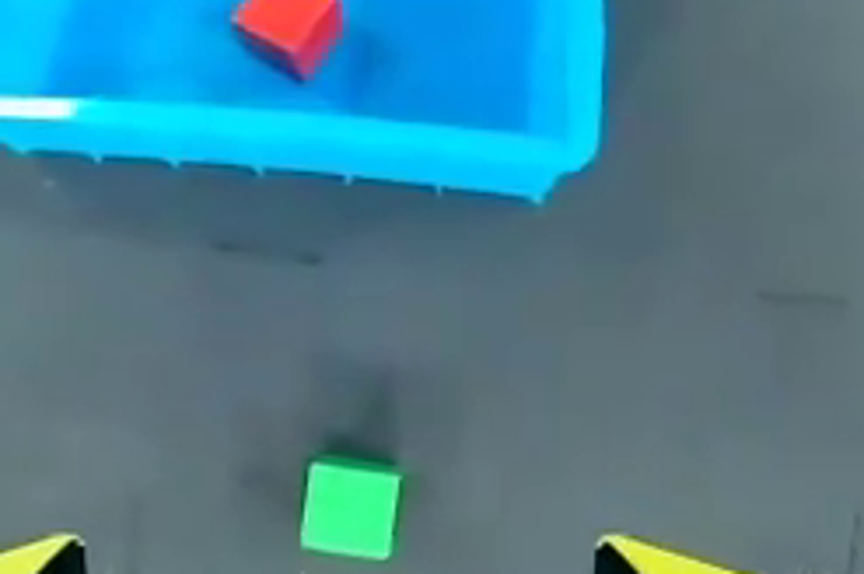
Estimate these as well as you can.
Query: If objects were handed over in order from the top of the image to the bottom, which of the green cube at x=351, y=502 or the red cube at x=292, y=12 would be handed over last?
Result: the green cube
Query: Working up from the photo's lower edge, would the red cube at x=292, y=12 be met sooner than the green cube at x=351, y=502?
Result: no
